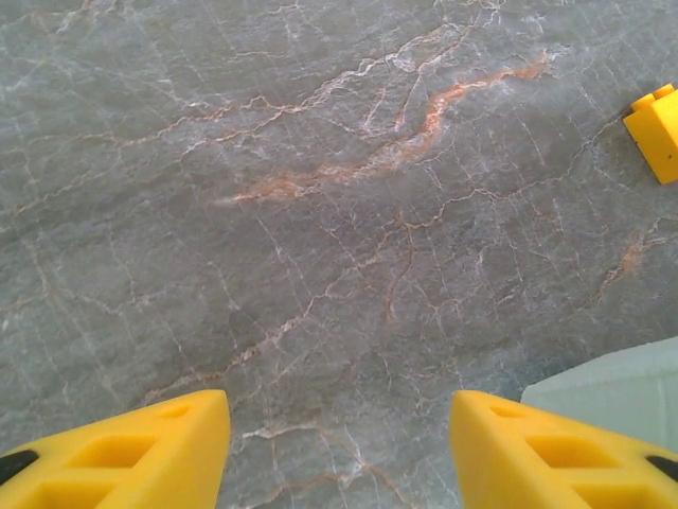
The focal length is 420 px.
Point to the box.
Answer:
(625,387)

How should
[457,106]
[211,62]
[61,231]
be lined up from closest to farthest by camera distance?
[61,231] → [211,62] → [457,106]

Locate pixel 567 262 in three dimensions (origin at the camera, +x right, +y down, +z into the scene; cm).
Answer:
(10.2, 0.3, 18.1)

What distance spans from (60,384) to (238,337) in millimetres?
53

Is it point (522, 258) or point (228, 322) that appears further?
point (522, 258)

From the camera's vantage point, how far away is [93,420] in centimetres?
12.3

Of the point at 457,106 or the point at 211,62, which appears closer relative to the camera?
the point at 211,62

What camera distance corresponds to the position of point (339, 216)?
158 millimetres

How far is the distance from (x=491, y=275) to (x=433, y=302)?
0.029 meters

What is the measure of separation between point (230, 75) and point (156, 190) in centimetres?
5.3

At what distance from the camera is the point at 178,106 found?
5.90 inches

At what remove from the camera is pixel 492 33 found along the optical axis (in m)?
0.198

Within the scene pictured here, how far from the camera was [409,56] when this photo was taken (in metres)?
0.182

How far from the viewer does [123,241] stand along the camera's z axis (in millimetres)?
136

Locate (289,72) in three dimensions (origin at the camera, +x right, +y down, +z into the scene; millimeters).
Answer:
(-17, -72, 165)

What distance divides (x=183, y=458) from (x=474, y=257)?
13.4 centimetres

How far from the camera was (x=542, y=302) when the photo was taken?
174 millimetres

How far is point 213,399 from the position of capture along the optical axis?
0.084m
